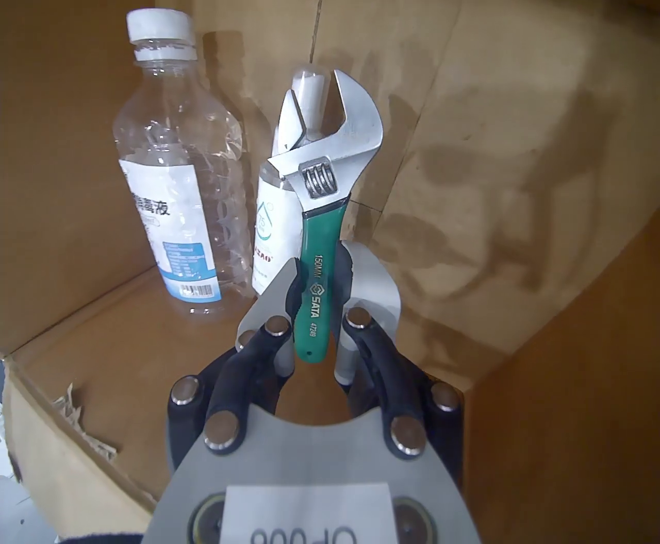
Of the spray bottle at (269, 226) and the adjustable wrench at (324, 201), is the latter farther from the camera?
no

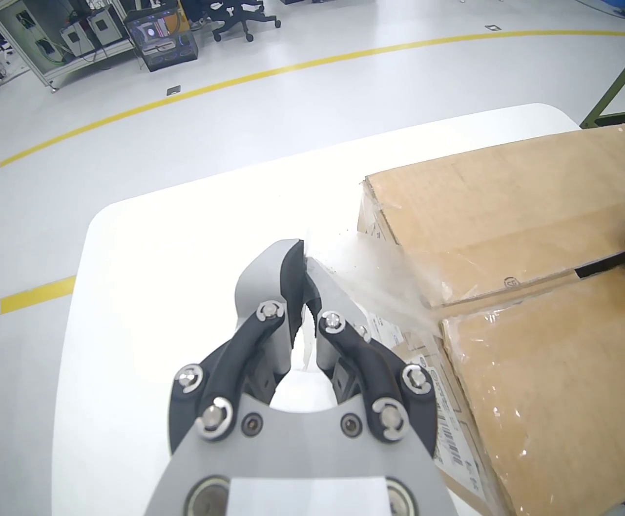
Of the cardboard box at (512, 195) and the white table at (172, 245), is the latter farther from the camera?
yes

